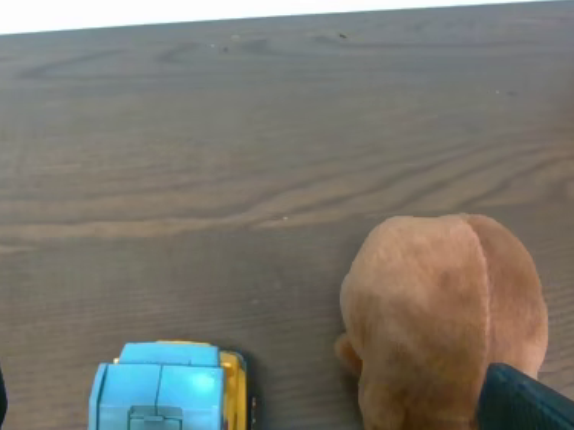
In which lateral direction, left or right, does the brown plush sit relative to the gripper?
right

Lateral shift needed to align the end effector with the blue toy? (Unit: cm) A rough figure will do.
left by 2 cm

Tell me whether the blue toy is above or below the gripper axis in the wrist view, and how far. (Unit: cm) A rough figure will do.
down by 5 cm

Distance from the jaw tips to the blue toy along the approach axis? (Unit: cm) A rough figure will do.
approximately 5 cm

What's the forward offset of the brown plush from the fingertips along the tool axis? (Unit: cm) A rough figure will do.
approximately 8 cm

